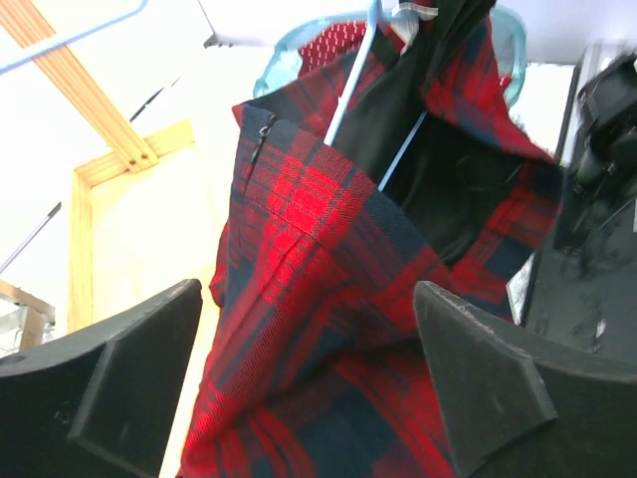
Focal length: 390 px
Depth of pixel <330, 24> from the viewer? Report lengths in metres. From the lens, pixel <330, 24> is about 0.644 metres away.
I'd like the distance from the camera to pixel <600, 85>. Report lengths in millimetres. Seen from the camera, pixel <600, 85> lies at a depth of 366 millimetres.
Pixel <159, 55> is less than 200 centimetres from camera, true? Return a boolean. True
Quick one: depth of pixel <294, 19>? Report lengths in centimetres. The z-distance from the camera to pixel <294, 19> is 76.9 centimetres.
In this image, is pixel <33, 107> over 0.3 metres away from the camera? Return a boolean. True
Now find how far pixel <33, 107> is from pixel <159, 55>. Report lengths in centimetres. Pixel <159, 55> and pixel <33, 107> are 28.3 centimetres apart.
